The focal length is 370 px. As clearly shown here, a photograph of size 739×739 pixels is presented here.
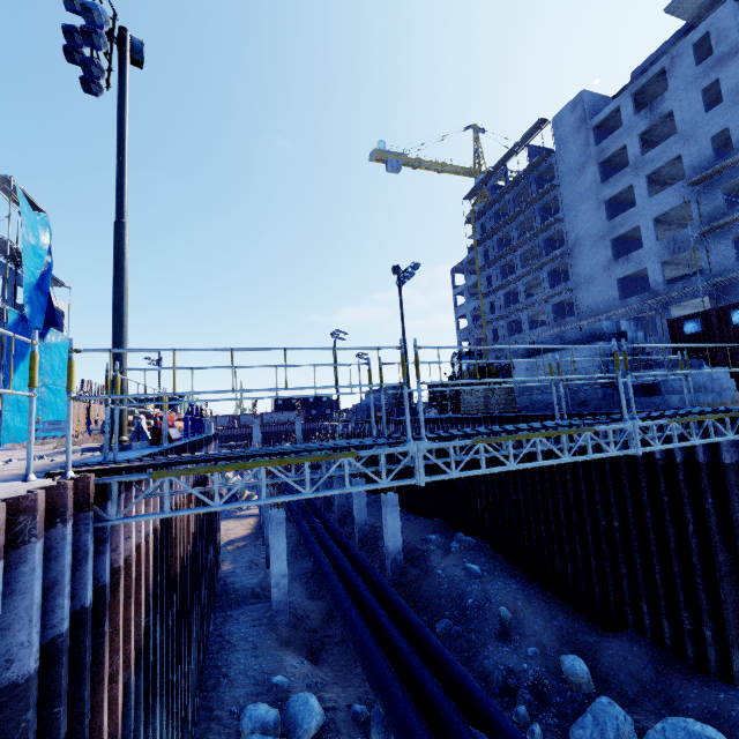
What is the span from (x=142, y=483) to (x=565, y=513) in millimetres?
12778

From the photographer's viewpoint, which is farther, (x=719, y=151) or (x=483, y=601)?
(x=719, y=151)

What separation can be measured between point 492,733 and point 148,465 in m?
8.69

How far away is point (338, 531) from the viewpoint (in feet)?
68.8

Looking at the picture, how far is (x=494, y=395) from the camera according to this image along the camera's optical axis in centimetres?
1770

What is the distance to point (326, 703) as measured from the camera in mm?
9984

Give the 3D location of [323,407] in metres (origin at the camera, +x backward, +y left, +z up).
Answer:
(-76.25, 9.41, -7.74)

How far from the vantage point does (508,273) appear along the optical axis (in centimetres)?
5241

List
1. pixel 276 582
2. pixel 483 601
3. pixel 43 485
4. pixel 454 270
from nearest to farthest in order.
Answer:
pixel 43 485 → pixel 483 601 → pixel 276 582 → pixel 454 270

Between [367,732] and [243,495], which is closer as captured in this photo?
[367,732]

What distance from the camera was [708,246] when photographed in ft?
93.4

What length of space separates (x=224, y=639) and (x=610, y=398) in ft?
52.7

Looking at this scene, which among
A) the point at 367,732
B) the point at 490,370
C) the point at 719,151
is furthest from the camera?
the point at 719,151

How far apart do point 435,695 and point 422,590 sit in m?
6.60

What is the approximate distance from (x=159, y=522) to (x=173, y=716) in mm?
4077

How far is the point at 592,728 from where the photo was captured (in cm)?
774

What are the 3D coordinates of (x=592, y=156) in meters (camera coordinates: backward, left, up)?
(-37.53, -22.69, 21.64)

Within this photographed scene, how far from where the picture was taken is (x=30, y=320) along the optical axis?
74.0 feet

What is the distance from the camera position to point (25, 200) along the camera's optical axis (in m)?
23.0

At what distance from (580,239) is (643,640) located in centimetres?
3903

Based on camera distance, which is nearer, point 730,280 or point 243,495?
point 730,280

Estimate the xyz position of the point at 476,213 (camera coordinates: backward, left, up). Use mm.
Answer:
(-53438, -15447, 22627)

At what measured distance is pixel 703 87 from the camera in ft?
93.4
